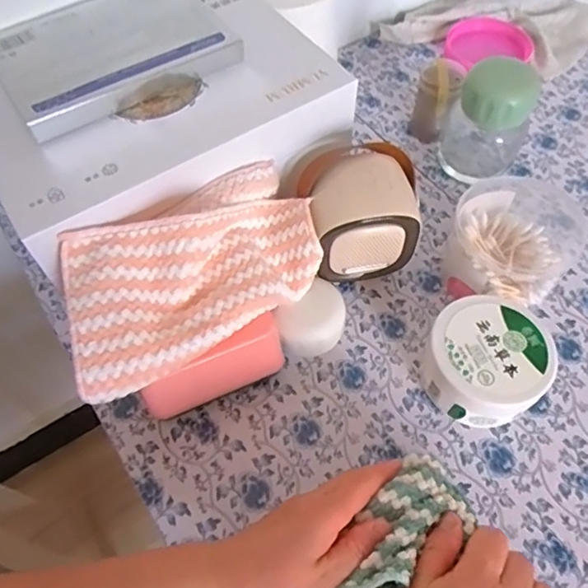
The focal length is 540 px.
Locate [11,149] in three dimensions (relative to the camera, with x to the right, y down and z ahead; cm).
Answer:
(-28.4, -14.5, 53.7)

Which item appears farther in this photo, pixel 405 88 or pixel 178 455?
pixel 405 88

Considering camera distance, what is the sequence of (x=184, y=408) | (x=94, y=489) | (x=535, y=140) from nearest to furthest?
1. (x=184, y=408)
2. (x=535, y=140)
3. (x=94, y=489)

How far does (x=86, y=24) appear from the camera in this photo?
457 millimetres

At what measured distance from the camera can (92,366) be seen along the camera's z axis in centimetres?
35.5

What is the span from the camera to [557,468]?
0.412m

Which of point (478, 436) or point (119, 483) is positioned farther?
point (119, 483)

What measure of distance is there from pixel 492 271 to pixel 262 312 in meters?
0.206

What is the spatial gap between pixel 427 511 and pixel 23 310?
0.640m

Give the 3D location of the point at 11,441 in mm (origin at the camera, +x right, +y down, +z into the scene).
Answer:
(-477, 250, 906)

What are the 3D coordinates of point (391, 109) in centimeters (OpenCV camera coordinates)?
(11.6, -21.8, 63.5)

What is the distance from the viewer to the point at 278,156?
1.499 feet

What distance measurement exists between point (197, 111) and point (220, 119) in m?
0.022

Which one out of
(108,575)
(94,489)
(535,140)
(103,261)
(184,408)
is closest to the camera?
(108,575)

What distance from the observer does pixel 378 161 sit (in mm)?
456

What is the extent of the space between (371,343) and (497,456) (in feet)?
0.441

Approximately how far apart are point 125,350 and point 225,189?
0.487 feet

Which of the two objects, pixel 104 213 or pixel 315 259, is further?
pixel 315 259

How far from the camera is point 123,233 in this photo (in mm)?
389

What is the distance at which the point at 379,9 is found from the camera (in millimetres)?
696

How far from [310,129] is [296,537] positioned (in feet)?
1.031

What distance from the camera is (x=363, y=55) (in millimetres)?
685

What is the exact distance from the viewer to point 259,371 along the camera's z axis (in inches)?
16.85
